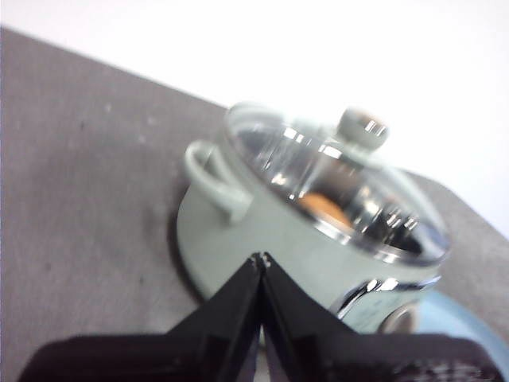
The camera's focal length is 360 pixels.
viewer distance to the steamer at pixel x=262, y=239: 10.2 inches
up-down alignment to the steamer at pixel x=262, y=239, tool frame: down by 2.0 inches
